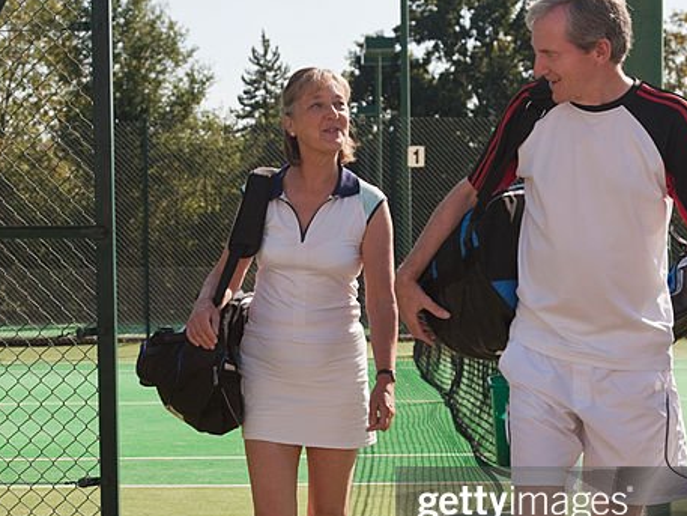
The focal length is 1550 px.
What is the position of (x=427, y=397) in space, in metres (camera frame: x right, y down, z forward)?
(0.79, 1.32, 14.59)

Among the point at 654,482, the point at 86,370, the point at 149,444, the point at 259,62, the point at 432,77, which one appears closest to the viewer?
the point at 654,482

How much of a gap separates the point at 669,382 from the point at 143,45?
4063cm

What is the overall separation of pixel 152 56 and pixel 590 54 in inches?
1643

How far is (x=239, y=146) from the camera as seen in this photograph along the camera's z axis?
26.0 metres

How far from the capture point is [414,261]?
4389 mm

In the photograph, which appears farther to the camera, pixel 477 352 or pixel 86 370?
pixel 86 370

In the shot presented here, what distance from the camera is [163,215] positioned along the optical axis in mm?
25611

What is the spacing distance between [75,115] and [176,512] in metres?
12.8

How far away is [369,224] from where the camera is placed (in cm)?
487

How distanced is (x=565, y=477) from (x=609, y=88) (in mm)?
1040

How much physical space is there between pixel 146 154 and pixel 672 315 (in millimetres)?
20477

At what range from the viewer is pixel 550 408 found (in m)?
4.11

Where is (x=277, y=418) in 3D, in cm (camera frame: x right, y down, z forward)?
(-21, 51, 484)

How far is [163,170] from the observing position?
25563mm

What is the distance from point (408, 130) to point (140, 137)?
4.34 metres

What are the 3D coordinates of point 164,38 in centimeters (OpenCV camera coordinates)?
(-527, -644, 4565)

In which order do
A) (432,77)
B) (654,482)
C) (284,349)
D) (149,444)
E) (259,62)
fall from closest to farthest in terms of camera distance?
(654,482) → (284,349) → (149,444) → (432,77) → (259,62)

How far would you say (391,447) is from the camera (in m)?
11.6

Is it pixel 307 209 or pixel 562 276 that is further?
pixel 307 209

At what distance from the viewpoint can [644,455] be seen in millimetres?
4046

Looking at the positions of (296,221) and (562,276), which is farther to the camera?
(296,221)

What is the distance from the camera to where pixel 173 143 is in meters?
25.7
